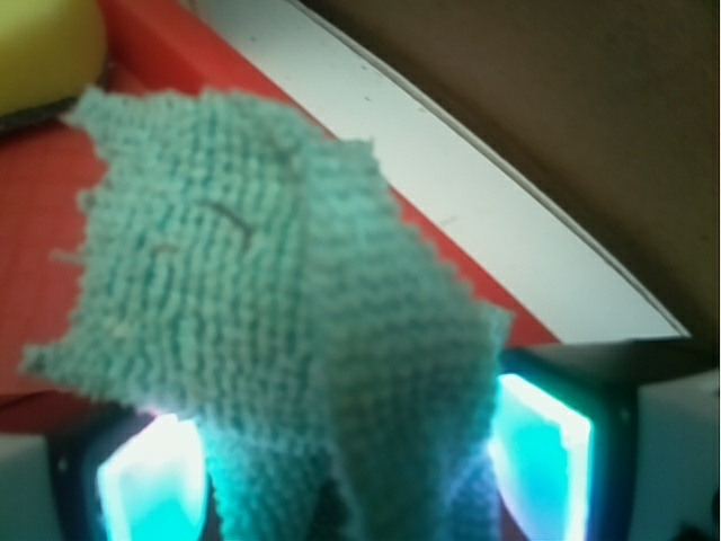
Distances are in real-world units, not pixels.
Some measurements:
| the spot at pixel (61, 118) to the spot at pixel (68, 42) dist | 26 mm |
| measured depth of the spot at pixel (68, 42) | 105 mm |
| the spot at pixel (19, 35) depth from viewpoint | 96 mm |
